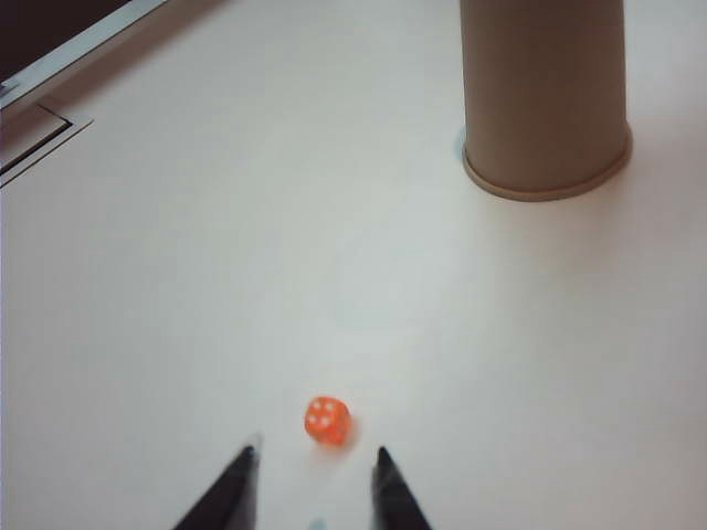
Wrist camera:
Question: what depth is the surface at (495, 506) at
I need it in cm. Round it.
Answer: 14 cm

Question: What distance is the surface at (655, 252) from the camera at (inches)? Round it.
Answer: 7 in

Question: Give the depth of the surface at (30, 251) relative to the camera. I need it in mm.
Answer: 301 mm

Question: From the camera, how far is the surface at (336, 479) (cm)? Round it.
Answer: 16 cm

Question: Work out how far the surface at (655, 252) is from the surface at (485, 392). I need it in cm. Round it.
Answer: 8 cm

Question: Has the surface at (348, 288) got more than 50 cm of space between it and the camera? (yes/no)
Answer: No

